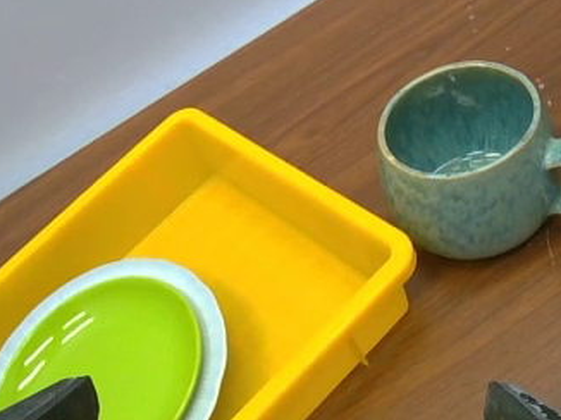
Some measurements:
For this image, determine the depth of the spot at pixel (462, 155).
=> About 44.7 centimeters.
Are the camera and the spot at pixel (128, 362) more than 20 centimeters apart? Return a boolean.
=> True
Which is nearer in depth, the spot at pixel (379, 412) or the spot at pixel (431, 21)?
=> The spot at pixel (379, 412).
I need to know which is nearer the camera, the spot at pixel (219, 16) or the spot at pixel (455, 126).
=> The spot at pixel (455, 126).
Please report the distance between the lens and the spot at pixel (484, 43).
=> About 53.8 centimeters.
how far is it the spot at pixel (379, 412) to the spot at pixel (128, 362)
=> About 16.3 centimeters.
